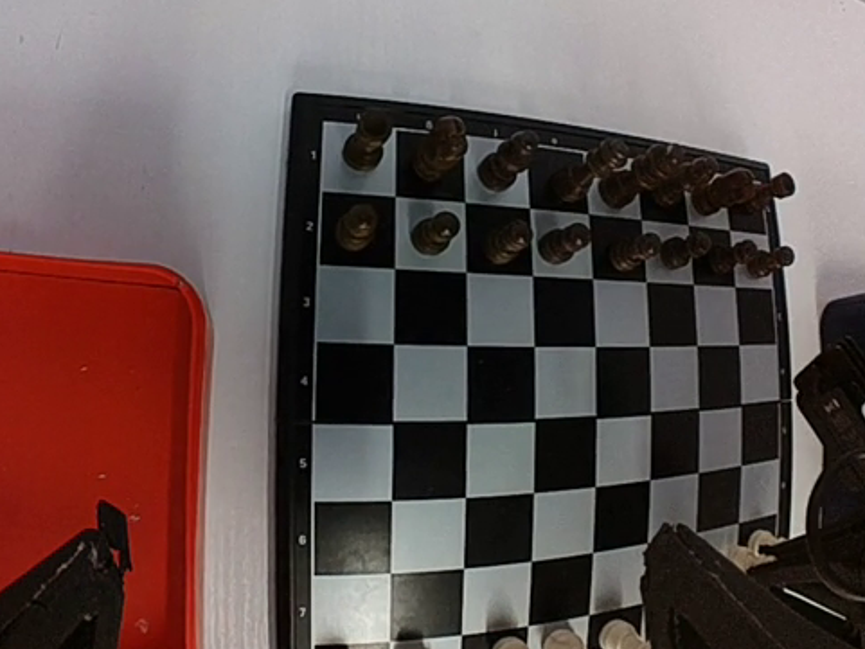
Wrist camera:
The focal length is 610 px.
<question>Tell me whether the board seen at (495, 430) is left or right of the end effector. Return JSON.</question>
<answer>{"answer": "right"}</answer>
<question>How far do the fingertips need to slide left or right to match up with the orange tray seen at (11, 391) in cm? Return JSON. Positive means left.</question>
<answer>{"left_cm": 15.9}</answer>
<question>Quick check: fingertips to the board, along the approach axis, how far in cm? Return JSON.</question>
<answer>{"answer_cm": 13.4}</answer>
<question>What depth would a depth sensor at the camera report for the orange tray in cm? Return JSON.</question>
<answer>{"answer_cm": 22.4}</answer>
